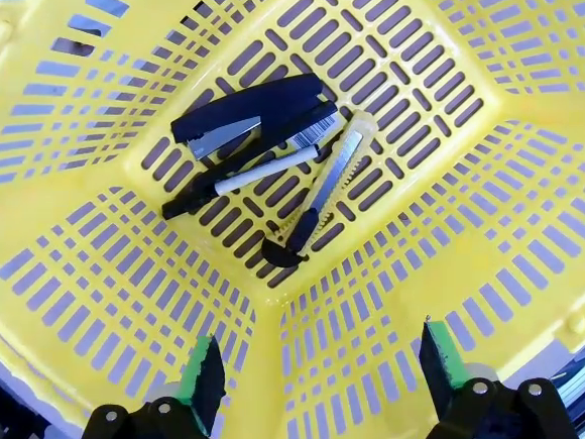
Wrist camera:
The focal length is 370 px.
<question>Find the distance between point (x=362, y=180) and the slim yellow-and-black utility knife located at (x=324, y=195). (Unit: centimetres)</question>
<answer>3.5 centimetres</answer>
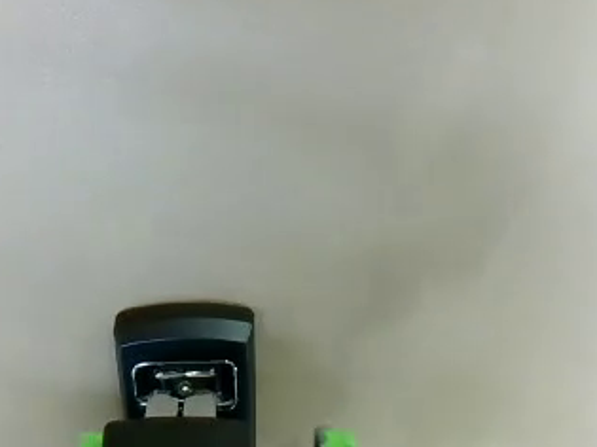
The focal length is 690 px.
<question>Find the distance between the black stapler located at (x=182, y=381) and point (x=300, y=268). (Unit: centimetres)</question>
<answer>3.7 centimetres</answer>
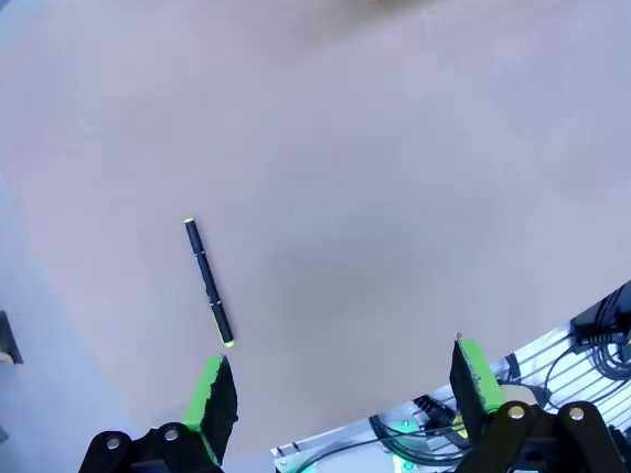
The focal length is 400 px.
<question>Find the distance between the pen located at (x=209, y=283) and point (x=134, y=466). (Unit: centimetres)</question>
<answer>29.4 centimetres</answer>
